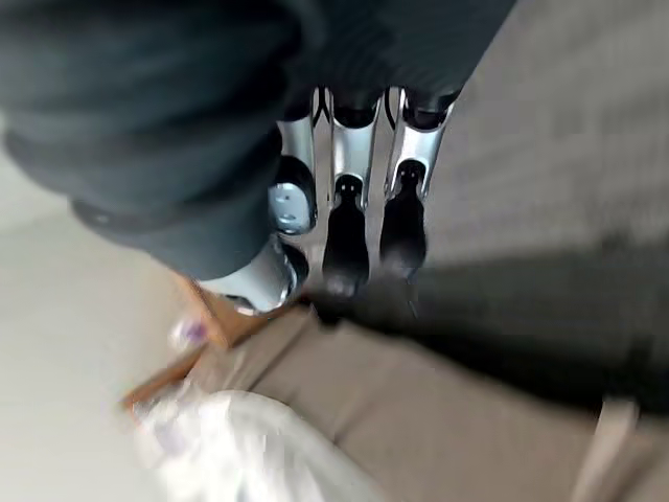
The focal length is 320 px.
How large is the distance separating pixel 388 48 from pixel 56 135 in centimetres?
6.3

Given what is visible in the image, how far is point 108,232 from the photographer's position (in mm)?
68

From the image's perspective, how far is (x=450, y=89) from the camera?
3.25 inches

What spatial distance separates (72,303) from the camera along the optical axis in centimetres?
125.3

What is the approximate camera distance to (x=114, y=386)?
118.8cm

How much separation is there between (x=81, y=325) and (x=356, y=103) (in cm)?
151.4

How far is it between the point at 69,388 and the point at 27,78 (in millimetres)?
1502

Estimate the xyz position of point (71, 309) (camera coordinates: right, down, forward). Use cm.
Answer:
(-100.6, 18.1, 124.5)

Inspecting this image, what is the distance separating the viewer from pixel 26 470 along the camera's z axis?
3.340ft

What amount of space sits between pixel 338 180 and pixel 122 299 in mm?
1466

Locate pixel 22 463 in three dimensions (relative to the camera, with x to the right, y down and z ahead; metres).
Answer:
(-1.013, 0.669, 1.021)

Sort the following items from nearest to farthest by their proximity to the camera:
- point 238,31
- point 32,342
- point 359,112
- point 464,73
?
point 238,31 → point 464,73 → point 359,112 → point 32,342

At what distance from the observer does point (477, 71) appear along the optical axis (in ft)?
1.743

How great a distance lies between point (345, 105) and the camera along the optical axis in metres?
0.112

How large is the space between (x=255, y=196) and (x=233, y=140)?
0.016m

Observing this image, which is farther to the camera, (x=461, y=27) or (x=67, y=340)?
(x=67, y=340)

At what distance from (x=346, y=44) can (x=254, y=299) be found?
8.4 cm

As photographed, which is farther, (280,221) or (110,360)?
(110,360)

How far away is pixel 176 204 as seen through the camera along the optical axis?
64mm

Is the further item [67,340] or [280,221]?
[67,340]

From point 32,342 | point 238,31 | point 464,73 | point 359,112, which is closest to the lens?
point 238,31

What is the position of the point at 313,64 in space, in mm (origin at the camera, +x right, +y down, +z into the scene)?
(-3, -41, 65)

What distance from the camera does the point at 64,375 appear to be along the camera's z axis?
45.45 inches
